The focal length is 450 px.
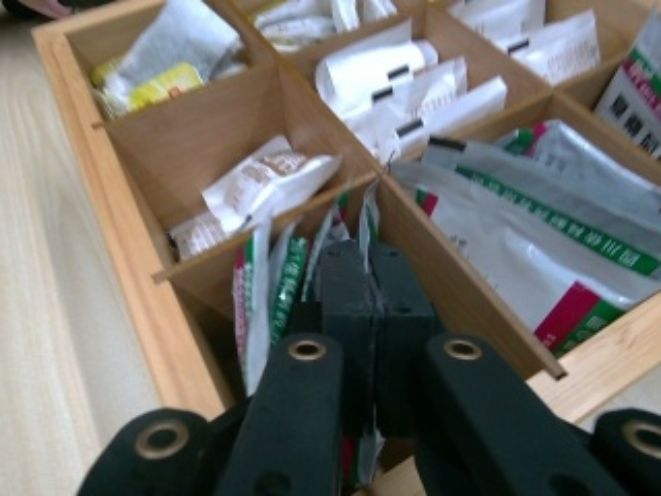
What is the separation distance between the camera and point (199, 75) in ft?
0.603

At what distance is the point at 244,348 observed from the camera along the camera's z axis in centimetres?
10.0

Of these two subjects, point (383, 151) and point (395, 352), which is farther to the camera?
point (383, 151)

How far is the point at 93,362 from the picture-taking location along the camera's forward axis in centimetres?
18.2

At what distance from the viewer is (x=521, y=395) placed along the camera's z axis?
0.193ft

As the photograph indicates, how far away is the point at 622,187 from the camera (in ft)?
0.426

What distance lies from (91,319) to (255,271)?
0.122 meters

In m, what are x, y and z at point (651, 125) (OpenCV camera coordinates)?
(0.103, -0.040, 0.146)

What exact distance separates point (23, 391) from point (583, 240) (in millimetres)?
208

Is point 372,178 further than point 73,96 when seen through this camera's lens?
No

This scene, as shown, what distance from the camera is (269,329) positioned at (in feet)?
0.298

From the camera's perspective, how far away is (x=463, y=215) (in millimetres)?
135

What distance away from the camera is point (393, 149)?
14.1 cm

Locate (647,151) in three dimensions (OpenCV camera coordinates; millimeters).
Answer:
(104, -32, 149)

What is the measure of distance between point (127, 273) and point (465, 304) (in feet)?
0.297

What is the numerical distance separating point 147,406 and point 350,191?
11.6 centimetres

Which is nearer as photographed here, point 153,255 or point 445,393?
point 445,393

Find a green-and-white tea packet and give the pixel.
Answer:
(368, 220)
